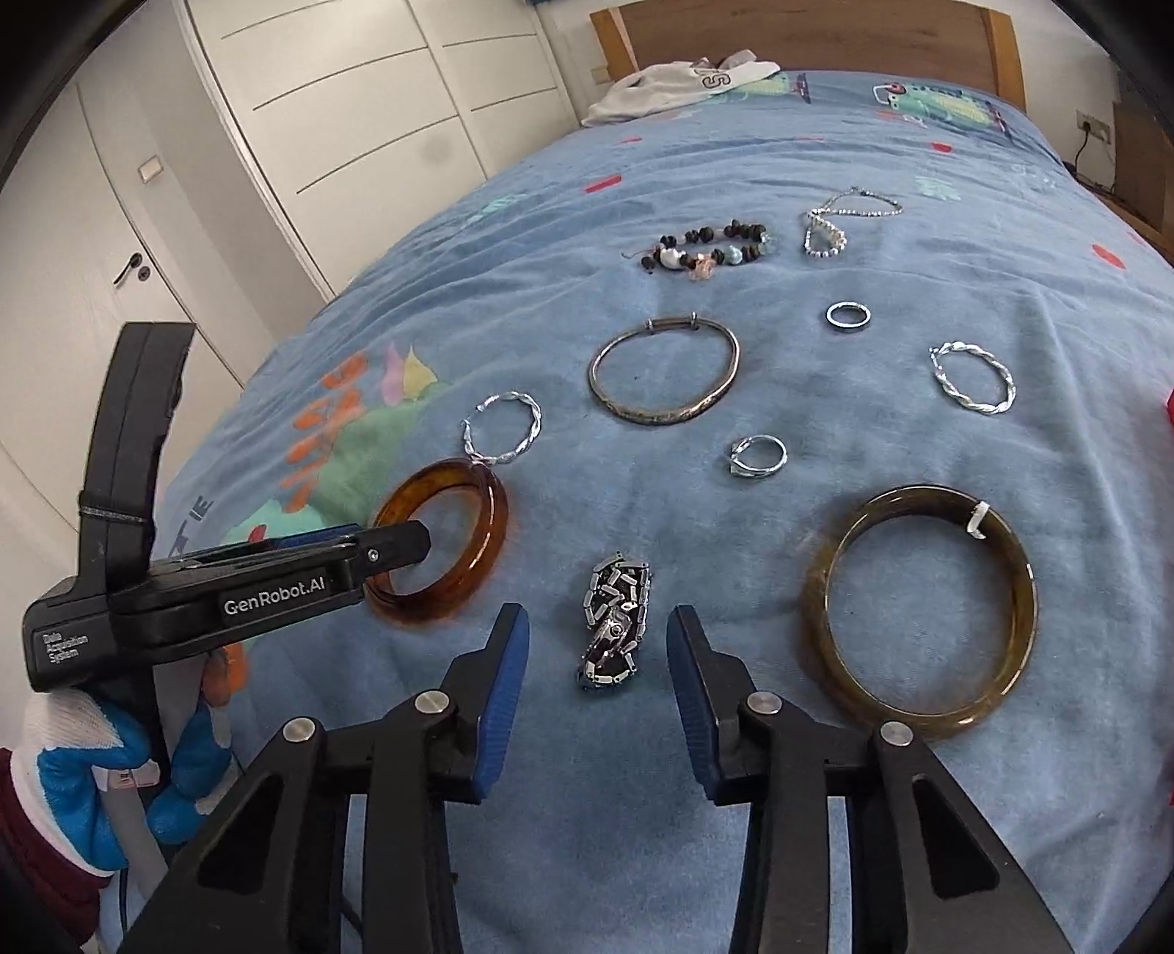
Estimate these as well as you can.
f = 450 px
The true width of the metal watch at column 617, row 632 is 0.019 m.
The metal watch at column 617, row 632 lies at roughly 0.129 m from the camera.
